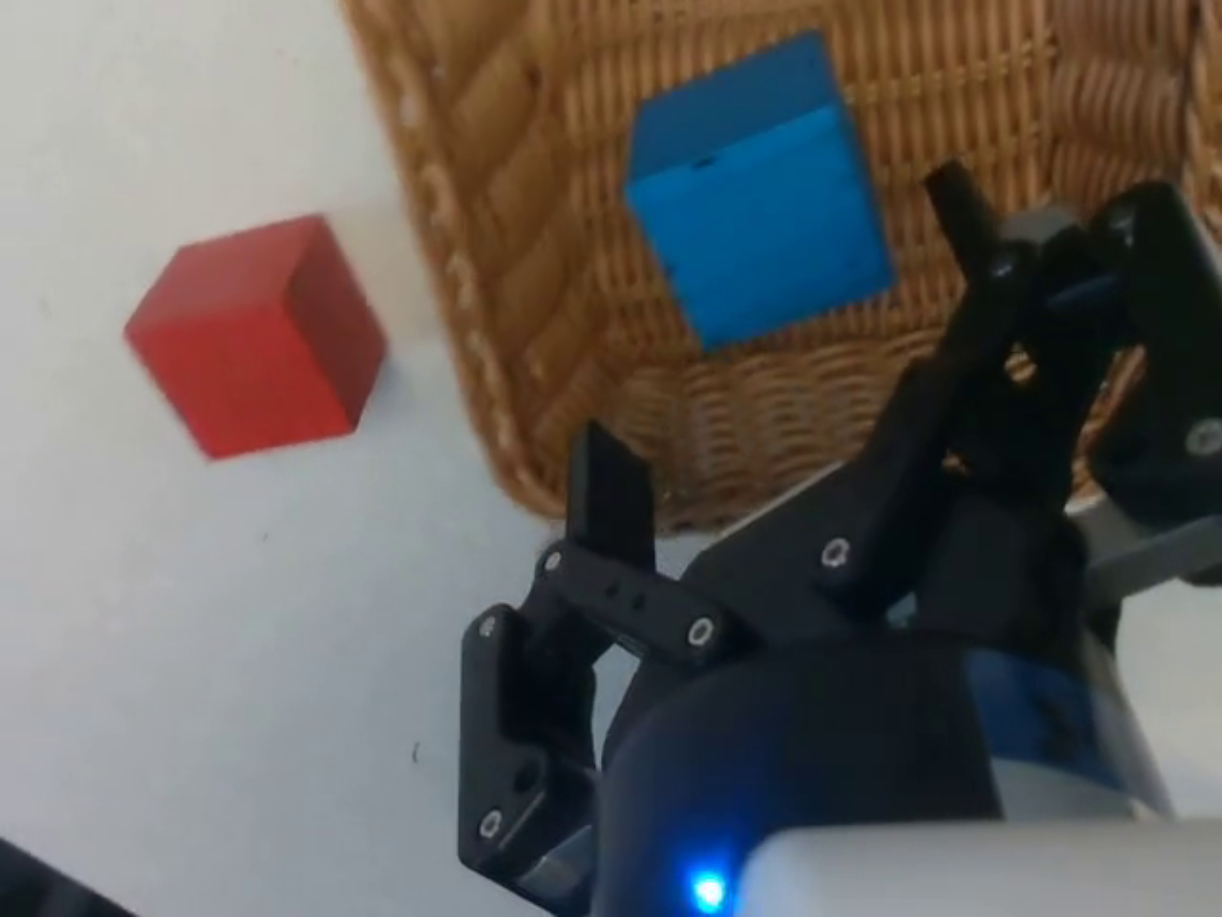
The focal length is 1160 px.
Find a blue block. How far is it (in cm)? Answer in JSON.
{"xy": [762, 190], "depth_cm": 26.3}
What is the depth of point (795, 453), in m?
0.337
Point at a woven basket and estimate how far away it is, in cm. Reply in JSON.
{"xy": [478, 306], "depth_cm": 29.6}
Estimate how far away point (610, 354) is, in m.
0.353
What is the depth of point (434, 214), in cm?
28.0
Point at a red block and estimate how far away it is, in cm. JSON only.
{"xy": [256, 339], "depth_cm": 31.9}
